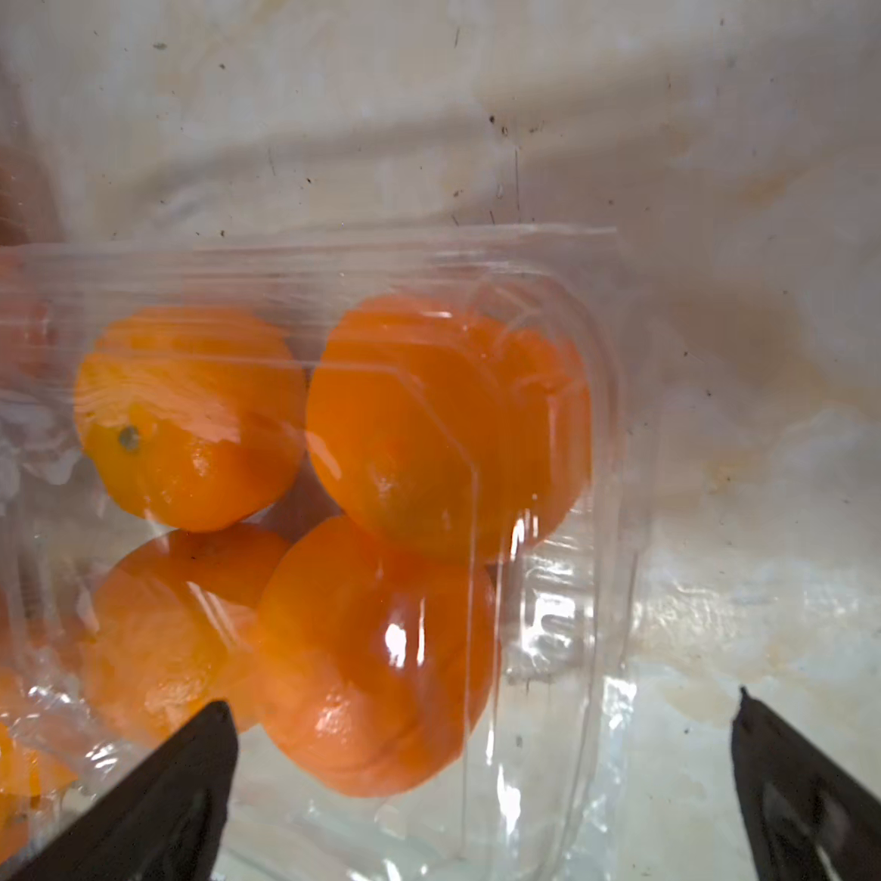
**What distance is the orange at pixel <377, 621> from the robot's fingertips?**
5.2cm

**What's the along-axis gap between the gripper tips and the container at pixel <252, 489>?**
8.8cm

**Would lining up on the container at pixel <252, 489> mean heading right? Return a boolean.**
false

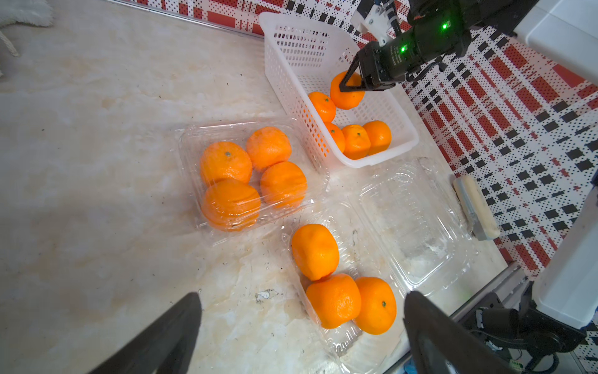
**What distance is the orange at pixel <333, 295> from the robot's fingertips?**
19.1cm

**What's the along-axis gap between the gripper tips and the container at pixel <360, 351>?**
11.2cm

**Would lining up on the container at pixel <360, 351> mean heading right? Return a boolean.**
true

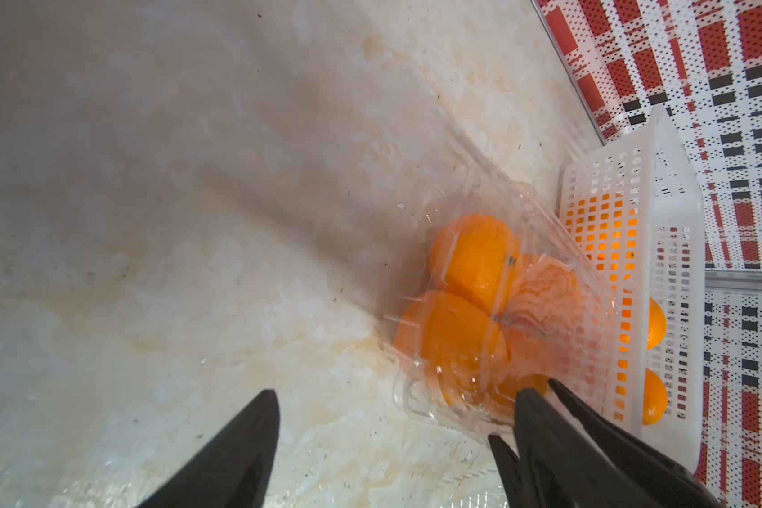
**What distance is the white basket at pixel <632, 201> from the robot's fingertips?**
32.8cm

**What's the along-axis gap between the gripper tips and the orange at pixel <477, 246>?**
12.2cm

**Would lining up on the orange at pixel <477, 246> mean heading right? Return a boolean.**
true

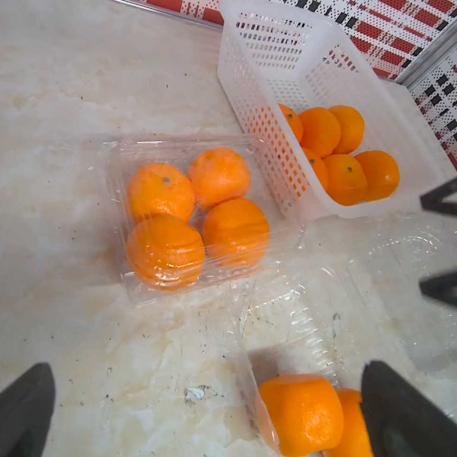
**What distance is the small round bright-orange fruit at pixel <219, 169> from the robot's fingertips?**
26.8cm

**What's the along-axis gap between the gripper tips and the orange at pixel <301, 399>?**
10.4cm

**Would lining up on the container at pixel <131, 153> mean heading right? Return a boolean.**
false

